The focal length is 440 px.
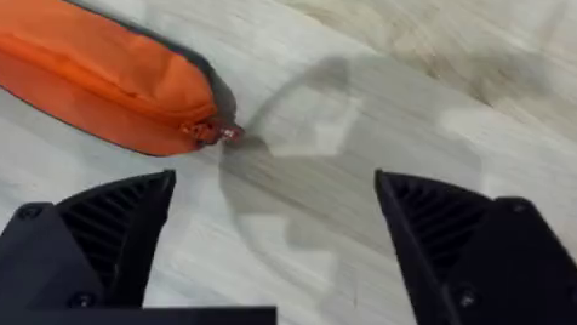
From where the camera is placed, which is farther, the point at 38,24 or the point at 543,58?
the point at 543,58

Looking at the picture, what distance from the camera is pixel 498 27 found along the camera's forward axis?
32.1 cm

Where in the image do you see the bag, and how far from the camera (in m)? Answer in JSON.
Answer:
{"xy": [60, 57], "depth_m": 0.262}

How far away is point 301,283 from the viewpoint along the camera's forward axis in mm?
365

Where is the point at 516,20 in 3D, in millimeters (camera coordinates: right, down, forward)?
(164, -103, 320)

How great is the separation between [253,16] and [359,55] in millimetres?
85

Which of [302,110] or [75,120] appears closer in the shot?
[75,120]

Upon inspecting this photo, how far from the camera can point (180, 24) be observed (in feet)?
1.095

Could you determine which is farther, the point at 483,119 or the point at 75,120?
the point at 483,119

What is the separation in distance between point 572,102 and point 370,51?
15.0 cm

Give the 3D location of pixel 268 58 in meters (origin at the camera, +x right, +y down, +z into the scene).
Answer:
(-0.015, -0.079, 0.335)

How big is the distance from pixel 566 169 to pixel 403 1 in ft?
0.568

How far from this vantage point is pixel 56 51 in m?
0.262

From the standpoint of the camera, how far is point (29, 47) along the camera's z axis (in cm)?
25.7

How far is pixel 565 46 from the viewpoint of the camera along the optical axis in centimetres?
32.1

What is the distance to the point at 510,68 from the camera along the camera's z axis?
1.069ft

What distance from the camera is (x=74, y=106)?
0.287 meters

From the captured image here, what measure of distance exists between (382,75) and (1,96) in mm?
307
